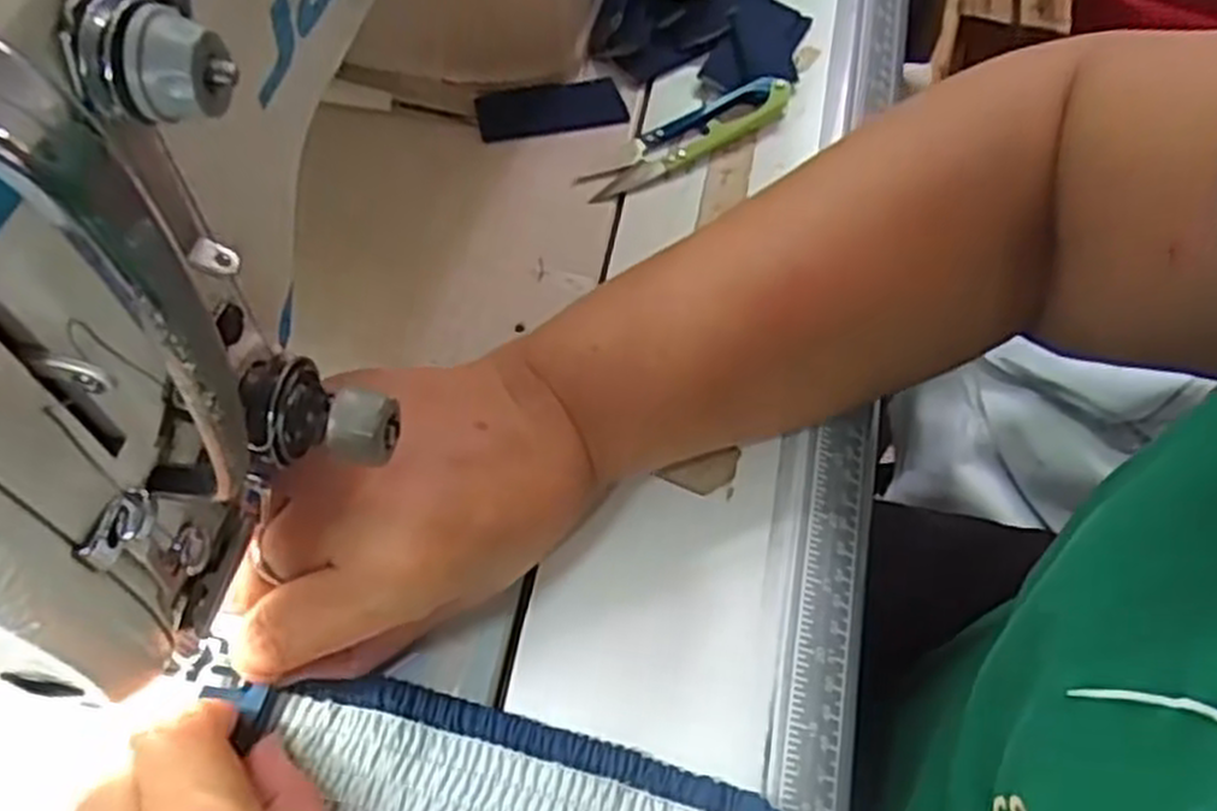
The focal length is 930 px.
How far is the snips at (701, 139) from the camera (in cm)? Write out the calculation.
Endpoints: (590, 191), (793, 88)
Physical size: about 10.0 cm
Size in the image = sqrt((793 - 590)^2 + (191 - 88)^2) = 228 px
Depth = focal length * physical size / size in the image = 930 * 10.0 / 228 = 40.8 cm
